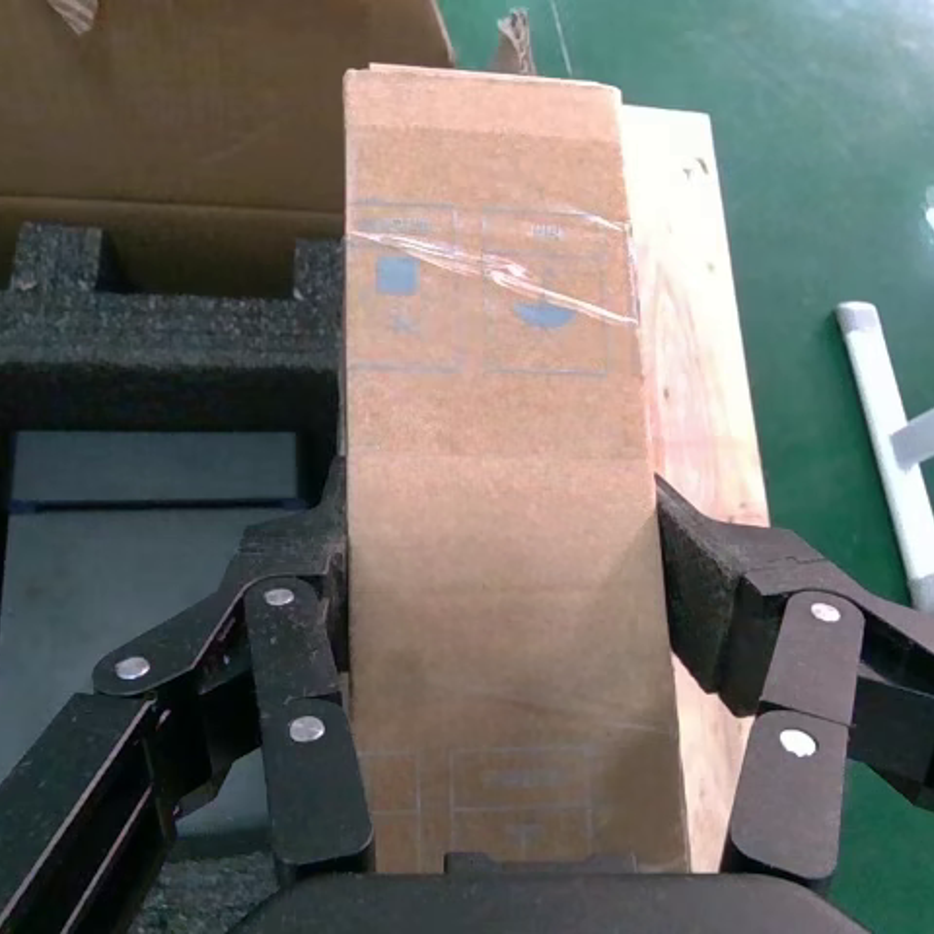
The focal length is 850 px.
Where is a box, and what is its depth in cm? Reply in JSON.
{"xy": [512, 695], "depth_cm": 13.2}
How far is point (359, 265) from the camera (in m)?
0.142
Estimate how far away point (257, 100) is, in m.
0.362
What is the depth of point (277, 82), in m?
0.353
